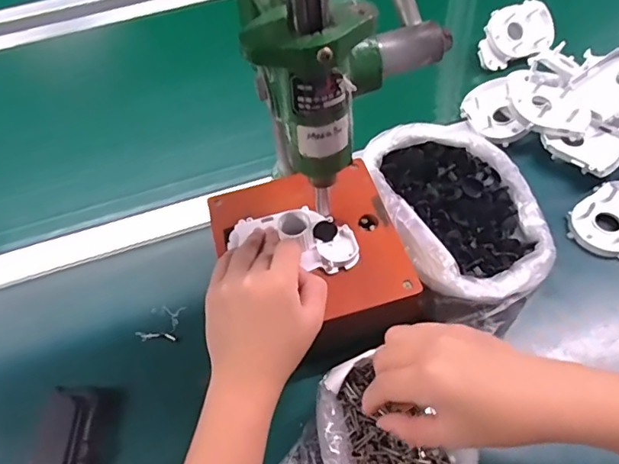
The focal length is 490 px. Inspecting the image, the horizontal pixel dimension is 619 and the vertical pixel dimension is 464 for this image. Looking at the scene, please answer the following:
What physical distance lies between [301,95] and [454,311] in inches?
9.18

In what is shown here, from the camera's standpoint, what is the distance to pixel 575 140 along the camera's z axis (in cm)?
52.1

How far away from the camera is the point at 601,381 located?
289 millimetres

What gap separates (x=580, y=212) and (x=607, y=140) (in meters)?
0.103

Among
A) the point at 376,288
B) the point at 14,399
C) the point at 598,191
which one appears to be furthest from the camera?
the point at 598,191

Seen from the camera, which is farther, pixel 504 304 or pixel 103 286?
pixel 103 286

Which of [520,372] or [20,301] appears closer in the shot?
[520,372]

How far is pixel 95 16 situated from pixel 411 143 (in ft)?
2.170

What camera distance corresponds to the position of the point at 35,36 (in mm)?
832

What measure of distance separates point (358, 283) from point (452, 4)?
0.790 meters

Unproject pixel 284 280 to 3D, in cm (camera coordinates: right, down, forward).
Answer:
(-1.7, 3.4, 34.2)

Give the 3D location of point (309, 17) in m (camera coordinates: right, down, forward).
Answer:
(0.000, -0.108, 0.249)

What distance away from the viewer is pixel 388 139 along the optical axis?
1.635 ft

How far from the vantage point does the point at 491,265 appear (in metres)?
0.450

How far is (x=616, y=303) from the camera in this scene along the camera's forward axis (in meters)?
0.432

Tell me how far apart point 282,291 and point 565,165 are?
364 mm

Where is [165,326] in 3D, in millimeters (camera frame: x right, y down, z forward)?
(-133, 87, 457)

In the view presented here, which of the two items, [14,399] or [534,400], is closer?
[534,400]

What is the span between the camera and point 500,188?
498mm

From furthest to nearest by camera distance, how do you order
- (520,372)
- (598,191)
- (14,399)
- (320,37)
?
(598,191)
(14,399)
(520,372)
(320,37)

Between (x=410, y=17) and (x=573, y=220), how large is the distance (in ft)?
0.924

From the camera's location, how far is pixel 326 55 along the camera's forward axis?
0.830 ft

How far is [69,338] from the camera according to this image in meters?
0.472
